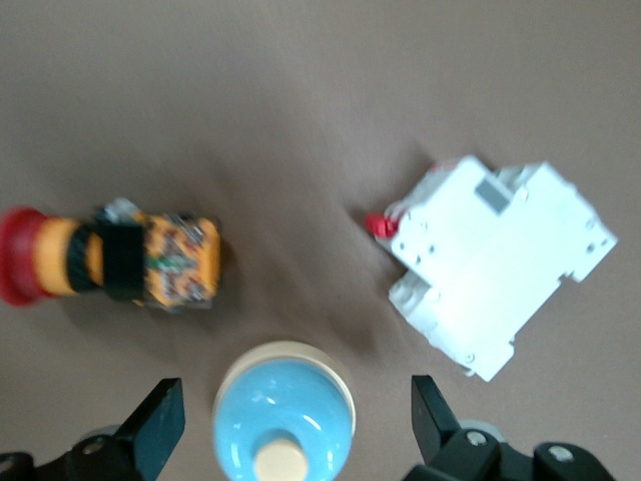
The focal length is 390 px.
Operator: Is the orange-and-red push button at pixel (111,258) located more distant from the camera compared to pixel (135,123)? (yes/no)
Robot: no
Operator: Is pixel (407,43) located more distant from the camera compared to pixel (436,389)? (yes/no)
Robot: yes
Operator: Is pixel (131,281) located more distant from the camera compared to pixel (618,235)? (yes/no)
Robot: no
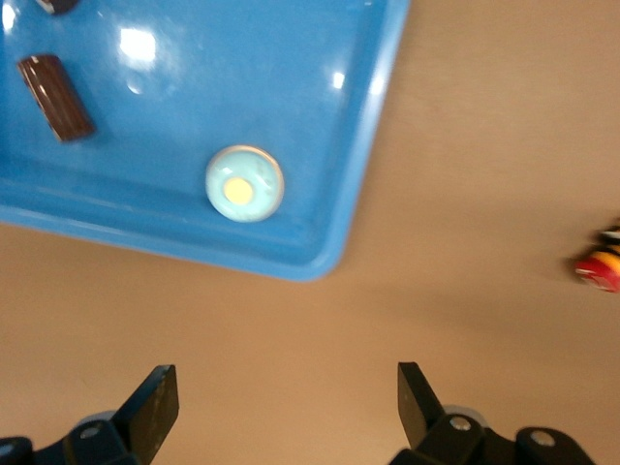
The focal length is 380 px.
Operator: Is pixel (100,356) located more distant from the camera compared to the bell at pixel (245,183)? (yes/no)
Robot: yes
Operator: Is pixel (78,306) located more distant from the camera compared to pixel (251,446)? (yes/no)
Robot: no
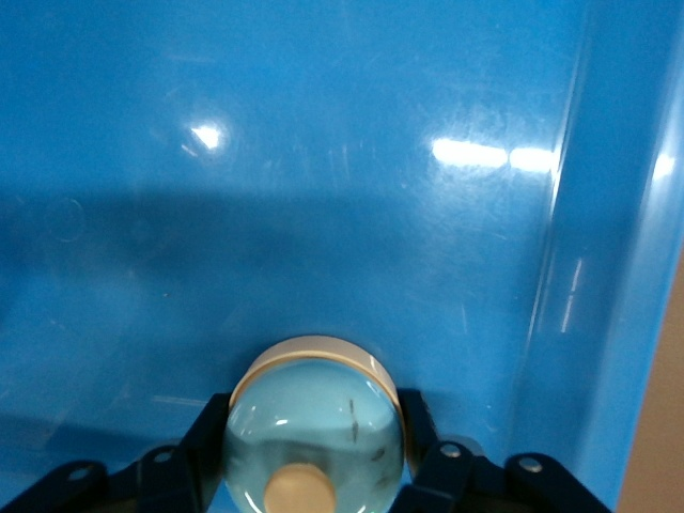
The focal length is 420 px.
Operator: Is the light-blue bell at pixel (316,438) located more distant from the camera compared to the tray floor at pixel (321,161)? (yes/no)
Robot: no
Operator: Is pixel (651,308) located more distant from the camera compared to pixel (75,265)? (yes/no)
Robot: no
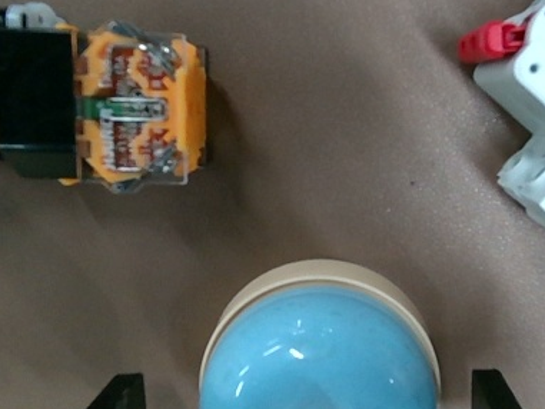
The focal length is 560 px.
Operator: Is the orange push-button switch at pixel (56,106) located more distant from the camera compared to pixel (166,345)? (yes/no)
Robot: no
